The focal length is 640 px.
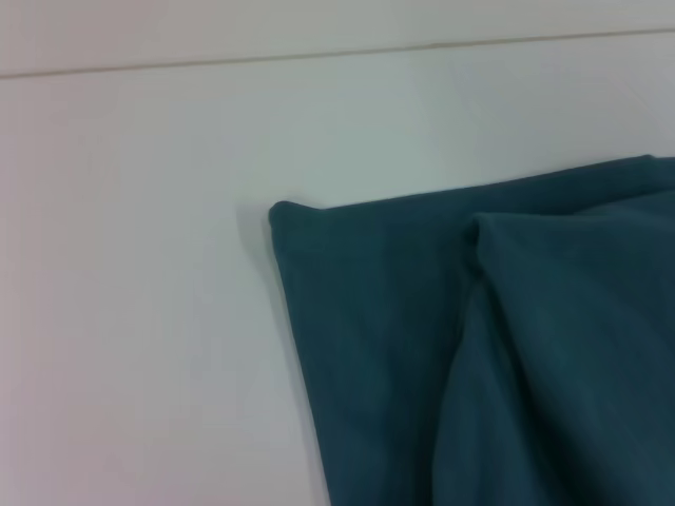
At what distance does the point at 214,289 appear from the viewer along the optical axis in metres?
0.24

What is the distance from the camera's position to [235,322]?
23.2cm

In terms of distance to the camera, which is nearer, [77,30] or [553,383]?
[553,383]

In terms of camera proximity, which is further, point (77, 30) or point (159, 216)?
point (77, 30)

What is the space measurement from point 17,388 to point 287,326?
0.299 ft

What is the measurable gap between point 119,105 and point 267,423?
0.485ft

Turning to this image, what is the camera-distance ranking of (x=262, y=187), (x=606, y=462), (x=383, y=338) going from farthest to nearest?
1. (x=262, y=187)
2. (x=383, y=338)
3. (x=606, y=462)

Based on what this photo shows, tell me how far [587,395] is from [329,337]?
8.5cm

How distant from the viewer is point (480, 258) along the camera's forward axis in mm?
220

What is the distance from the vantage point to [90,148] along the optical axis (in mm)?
260

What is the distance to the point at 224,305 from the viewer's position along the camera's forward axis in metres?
0.23

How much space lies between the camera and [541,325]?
209 millimetres

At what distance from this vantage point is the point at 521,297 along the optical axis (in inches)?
8.34

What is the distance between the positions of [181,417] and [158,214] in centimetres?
8.0

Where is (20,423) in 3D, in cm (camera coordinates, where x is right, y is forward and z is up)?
(-9.9, 20.8, -5.3)

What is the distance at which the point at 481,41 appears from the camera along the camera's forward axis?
1.021ft

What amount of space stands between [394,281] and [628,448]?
0.302 feet

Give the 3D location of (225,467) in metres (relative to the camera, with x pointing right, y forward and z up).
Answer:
(-0.034, 0.208, -0.068)

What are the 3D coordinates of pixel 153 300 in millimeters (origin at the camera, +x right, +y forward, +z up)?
(-64, 232, -16)

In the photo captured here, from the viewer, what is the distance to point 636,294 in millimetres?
222

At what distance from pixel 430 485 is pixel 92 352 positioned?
121mm

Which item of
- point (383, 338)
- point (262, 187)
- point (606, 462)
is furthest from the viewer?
point (262, 187)

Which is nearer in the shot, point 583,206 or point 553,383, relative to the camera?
point 553,383
